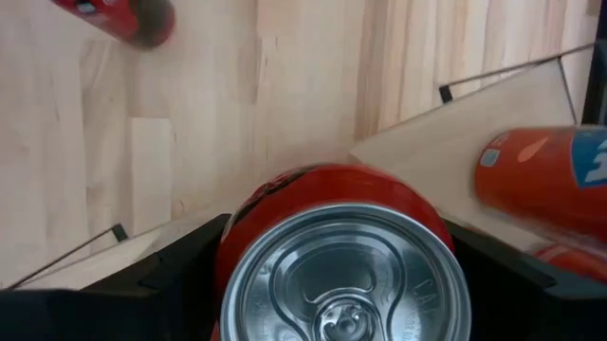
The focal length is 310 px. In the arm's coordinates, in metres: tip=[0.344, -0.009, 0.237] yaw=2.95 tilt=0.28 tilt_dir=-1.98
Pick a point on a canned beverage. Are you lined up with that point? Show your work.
Canned beverage: at (338, 270)
Where the gripper would land: (330, 224)
Gap right in the picture ~ -0.004 m
Gap up in the picture ~ -0.003 m
Picture right, in the arm's axes = (cos(yaw), sin(yaw)) = (cos(2.95), sin(2.95)) = (-0.982, 0.190)
Picture up, in the arm's axes = (-sin(yaw), cos(yaw)) = (-0.190, -0.982)
Move = gap right * picture right + gap up * picture up = -0.004 * (-0.982, 0.190) + (-0.003) * (-0.190, -0.982) = (0.004, 0.002) m
Target = tip + move = (0.344, -0.009) + (0.004, 0.002) = (0.348, -0.007) m
Distance to move = sqrt(0.004**2 + 0.002**2) = 0.004 m
Lined up (within 0.02 m)? 0.004 < 0.02, so yes
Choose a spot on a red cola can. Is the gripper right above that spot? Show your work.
Red cola can: at (137, 20)
Where the gripper would land: (330, 224)
Gap right in the picture ~ -0.137 m
Gap up in the picture ~ 0.135 m
Picture right, in the arm's axes = (cos(yaw), sin(yaw)) = (cos(2.95), sin(2.95)) = (-0.982, 0.190)
Picture up, in the arm's axes = (-sin(yaw), cos(yaw)) = (-0.190, -0.982)
Move = gap right * picture right + gap up * picture up = -0.137 * (-0.982, 0.190) + 0.135 * (-0.190, -0.982) = (0.109, -0.159) m
Target = tip + move = (0.344, -0.009) + (0.109, -0.159) = (0.453, -0.168) m
Distance to move = sqrt(0.109**2 + (-0.159)**2) = 0.193 m
Lined up (within 0.02 m)? 0.193 >= 0.02, so no
